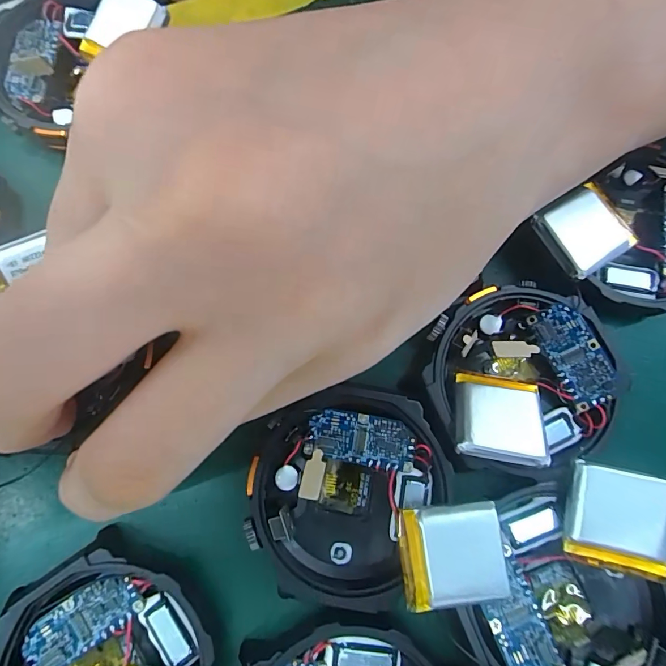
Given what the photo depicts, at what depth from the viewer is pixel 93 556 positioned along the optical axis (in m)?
0.098

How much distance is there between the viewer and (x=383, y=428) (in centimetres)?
10.7

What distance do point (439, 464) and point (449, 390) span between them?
0.018 m

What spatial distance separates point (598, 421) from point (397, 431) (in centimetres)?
5.1

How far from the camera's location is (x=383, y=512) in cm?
10.7

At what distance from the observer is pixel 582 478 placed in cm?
9.9

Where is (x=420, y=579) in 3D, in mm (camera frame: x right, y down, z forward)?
(19, 55, 94)

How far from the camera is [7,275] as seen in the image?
0.102m

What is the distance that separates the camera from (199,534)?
11.5 centimetres

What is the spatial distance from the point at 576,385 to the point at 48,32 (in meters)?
0.182

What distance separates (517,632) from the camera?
0.096 m

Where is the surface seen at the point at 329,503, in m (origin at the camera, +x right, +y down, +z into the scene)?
(-0.001, 0.044, 0.108)

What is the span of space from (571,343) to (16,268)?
14.1 cm

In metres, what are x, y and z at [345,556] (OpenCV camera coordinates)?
(0.003, 0.056, 0.106)

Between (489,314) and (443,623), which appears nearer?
(443,623)

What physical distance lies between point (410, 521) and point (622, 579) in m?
0.053

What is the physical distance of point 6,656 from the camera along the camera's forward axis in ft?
0.308

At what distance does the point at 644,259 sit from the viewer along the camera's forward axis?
126 mm
